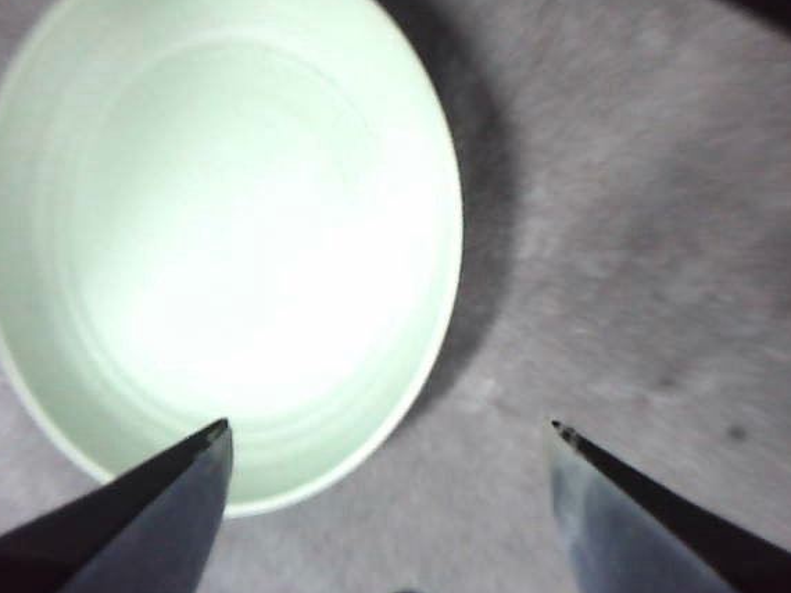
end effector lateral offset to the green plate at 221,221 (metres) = 0.069 to the left
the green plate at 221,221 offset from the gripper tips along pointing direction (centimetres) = 12.6
